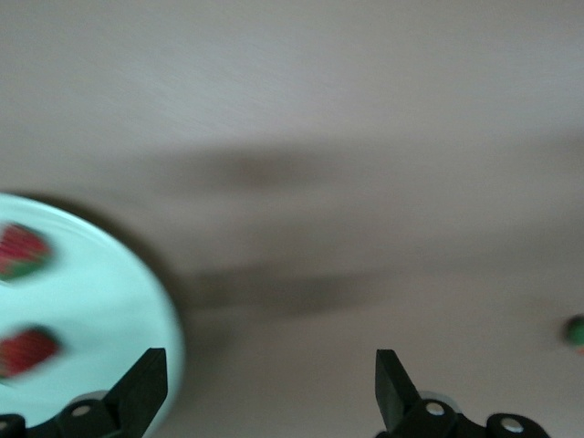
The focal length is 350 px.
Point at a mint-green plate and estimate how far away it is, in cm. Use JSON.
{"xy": [96, 296], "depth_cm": 23.4}
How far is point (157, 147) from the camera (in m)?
0.222
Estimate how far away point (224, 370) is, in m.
0.269
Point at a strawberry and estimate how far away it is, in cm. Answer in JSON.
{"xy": [23, 350], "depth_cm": 22.0}
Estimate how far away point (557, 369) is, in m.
0.316
